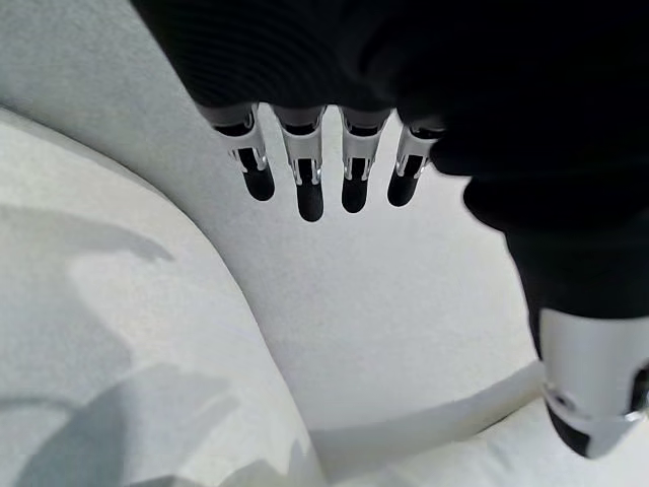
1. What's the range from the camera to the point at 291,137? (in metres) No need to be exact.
~0.13m
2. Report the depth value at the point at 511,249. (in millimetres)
~72mm
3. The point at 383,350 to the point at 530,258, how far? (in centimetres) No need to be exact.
~39cm
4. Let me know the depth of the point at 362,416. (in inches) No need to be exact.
~19in
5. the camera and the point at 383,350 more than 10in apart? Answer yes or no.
yes
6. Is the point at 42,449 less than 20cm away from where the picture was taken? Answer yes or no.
yes
